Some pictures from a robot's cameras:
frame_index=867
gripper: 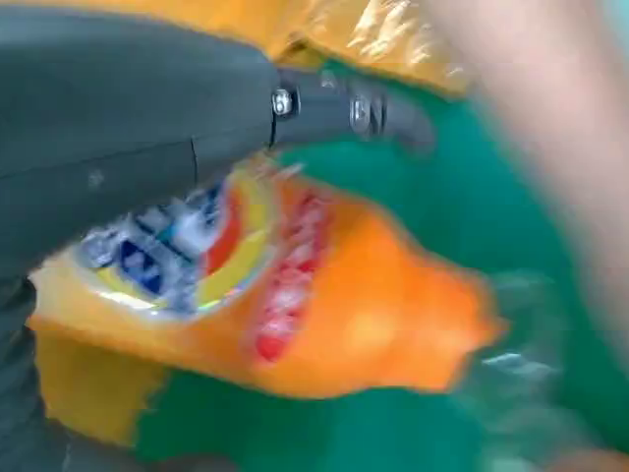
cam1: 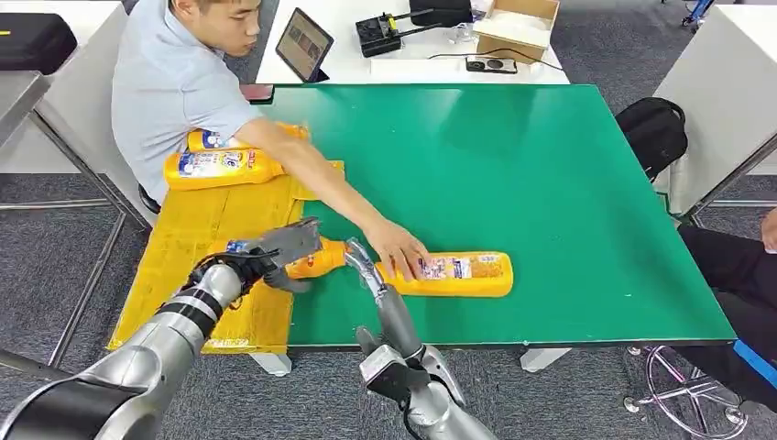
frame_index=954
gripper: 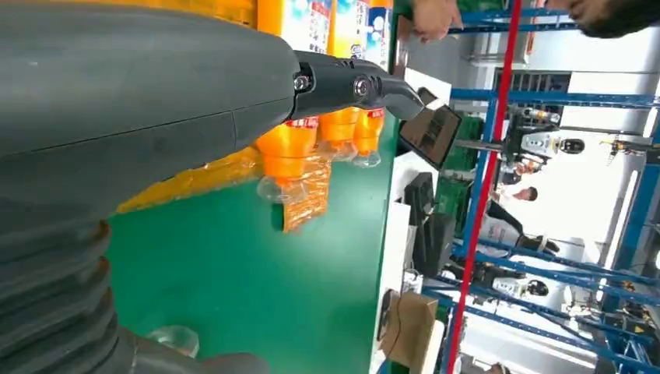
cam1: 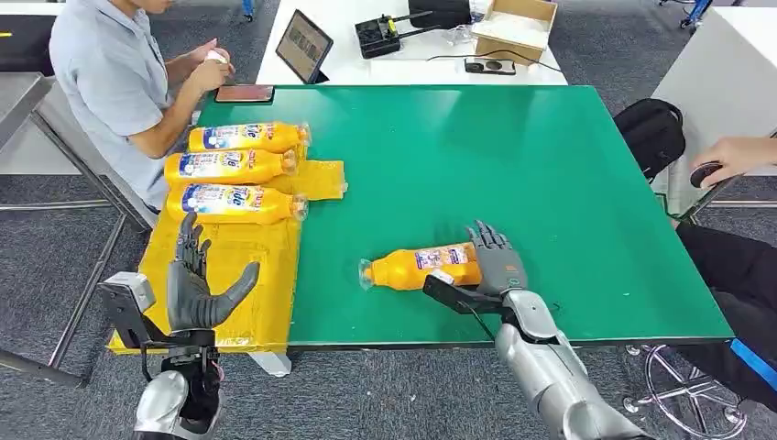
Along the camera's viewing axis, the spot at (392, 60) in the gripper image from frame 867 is 310 millimeters out.
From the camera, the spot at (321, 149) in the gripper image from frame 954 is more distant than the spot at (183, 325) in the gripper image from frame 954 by 151 millimeters.
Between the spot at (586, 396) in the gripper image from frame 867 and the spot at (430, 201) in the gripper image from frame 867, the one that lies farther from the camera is the spot at (430, 201) in the gripper image from frame 867.
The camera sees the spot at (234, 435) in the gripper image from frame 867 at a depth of 172 millimeters.
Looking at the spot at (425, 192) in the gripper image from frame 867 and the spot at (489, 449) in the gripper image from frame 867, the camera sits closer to the spot at (489, 449) in the gripper image from frame 867.
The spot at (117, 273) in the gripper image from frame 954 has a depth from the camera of 298 millimeters.
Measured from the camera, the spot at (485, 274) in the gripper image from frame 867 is 229 millimeters away.
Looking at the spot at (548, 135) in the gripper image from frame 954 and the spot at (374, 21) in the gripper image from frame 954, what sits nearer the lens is the spot at (374, 21) in the gripper image from frame 954.
